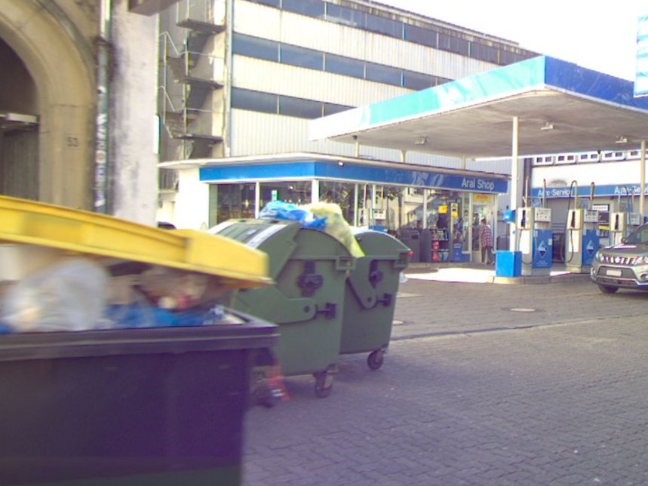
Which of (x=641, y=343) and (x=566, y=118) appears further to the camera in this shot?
(x=566, y=118)

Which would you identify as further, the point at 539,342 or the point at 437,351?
the point at 539,342

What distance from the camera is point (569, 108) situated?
1745cm

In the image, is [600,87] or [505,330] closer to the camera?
[505,330]

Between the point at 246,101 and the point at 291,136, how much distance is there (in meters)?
2.39

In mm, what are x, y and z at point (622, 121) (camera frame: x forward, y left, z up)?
(19196, -7960, 3093)

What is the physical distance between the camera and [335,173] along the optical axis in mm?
23429

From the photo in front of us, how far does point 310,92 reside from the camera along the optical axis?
31.8m

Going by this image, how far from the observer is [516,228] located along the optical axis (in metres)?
18.3

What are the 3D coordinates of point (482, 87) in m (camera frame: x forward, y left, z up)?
(16.21, -3.51, 3.29)

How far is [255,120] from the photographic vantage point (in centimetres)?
3035

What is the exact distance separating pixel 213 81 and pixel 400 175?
30.0ft

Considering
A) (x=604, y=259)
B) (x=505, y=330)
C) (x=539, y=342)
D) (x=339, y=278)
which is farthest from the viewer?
(x=604, y=259)

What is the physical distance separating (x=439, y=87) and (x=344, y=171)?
6.48m

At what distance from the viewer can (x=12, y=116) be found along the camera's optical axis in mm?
7050

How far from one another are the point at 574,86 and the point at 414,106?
4.75 metres

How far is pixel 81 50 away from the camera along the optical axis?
659 cm

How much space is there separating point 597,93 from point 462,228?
448 inches

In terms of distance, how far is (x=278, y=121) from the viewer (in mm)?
30968

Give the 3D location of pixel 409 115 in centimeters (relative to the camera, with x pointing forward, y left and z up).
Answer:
(1909, -223, 314)

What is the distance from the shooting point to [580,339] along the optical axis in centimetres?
998

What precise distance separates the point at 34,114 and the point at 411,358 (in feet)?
14.8

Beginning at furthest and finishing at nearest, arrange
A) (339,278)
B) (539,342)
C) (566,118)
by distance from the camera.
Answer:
(566,118) → (539,342) → (339,278)
